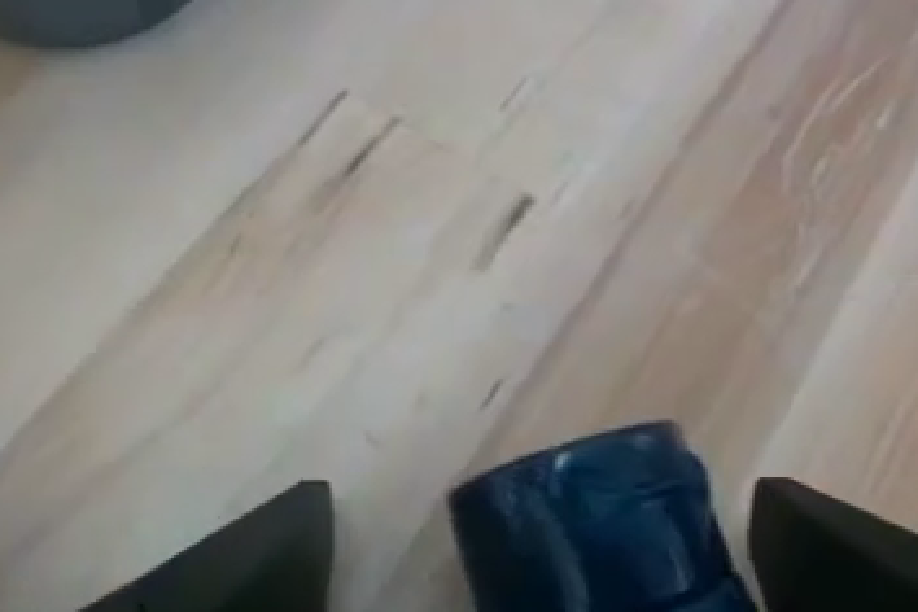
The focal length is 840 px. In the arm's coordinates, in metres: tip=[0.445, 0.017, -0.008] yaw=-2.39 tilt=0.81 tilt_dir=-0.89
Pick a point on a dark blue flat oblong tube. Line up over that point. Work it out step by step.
Dark blue flat oblong tube: at (639, 610)
Going straight down, the gripper lands at: (552, 517)
Offset right in the image ≈ 0.005 m
Offset up in the image ≈ -0.015 m
Image right, in the arm's axes = (cos(yaw), sin(yaw)) = (cos(-2.39), sin(-2.39)) = (-0.731, -0.683)
Image up, in the arm's axes = (-sin(yaw), cos(yaw)) = (0.683, -0.731)
Move = offset right × image right + offset up × image up = 0.005 × (-0.731, -0.683) + (-0.015) × (0.683, -0.731) = (-0.014, 0.008) m
New position = tip + move = (0.445, 0.017) + (-0.014, 0.008) = (0.431, 0.025) m
Distance to move = √((-0.014)² + 0.008²) = 0.016 m
Lined up already (within 0.02 m)? 0.016 < 0.02, so yes
